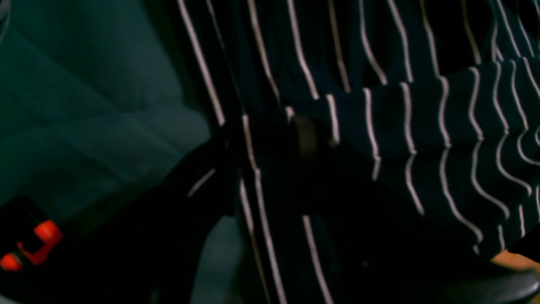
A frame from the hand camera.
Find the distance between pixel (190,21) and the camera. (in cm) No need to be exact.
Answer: approximately 14 cm
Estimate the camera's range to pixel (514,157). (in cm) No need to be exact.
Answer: approximately 18 cm
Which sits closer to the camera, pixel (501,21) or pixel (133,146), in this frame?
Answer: pixel (133,146)
